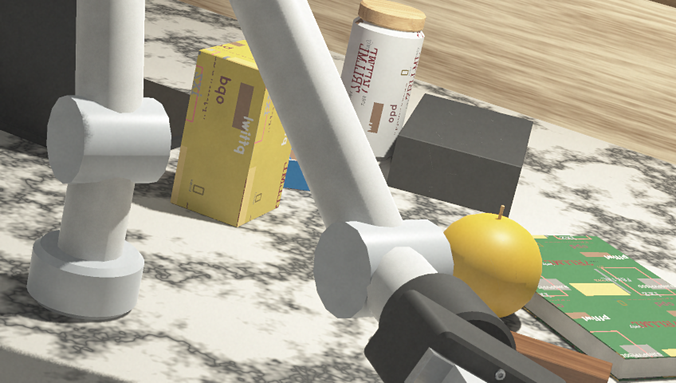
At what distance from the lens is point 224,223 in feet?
3.508

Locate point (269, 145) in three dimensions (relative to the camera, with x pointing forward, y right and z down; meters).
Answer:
(1.072, -0.053, -0.036)

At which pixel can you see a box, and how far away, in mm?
[230,140], 1051 mm

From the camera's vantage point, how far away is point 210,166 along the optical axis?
1.063 meters

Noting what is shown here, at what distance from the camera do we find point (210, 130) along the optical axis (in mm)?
1056

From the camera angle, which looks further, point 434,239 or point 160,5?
point 160,5

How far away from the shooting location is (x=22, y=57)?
1.128m

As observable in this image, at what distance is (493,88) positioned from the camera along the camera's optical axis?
5.394 ft

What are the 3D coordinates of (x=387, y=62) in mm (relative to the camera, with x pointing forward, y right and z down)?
(1279, 46, -120)

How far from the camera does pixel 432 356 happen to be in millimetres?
589

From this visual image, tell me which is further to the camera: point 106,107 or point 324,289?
point 106,107

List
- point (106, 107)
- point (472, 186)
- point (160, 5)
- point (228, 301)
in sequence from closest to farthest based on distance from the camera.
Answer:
1. point (106, 107)
2. point (228, 301)
3. point (472, 186)
4. point (160, 5)

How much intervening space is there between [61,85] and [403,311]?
1.870ft

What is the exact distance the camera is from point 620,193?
1397 millimetres

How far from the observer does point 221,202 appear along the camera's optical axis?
1066 millimetres

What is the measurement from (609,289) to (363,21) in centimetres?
37.2

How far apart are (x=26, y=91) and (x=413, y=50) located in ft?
1.192

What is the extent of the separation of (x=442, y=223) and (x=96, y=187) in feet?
1.379
